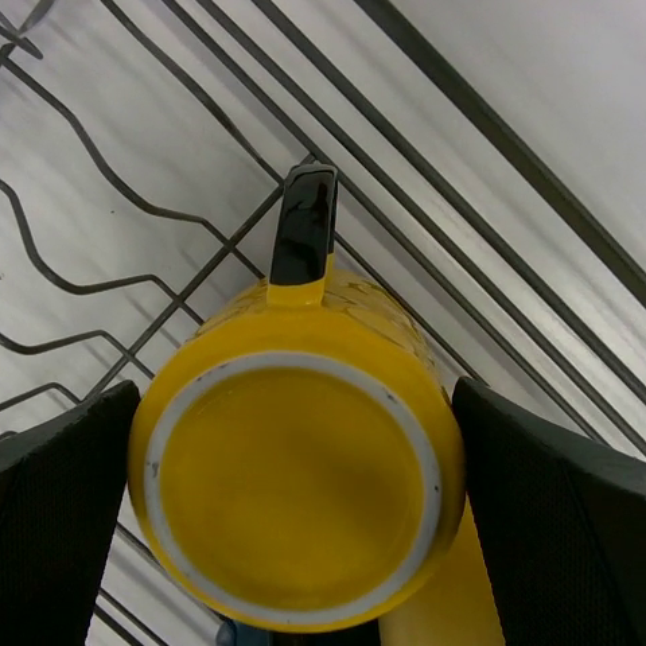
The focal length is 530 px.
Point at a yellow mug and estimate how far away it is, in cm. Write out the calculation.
Position in the image: (296, 458)
Opposite edges: (195, 336), (461, 512)
Size in pixels = sqrt((461 - 195)^2 + (512 - 336)^2) = 319 px
Real size: about 7.2 cm
Depth = focal length * real size / size in pixels = 530 * 7.2 / 319 = 12.0 cm
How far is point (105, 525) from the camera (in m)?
0.126
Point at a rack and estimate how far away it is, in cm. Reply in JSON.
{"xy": [3, 53], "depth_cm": 21.0}
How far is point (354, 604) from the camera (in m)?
0.122
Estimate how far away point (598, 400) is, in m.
0.220
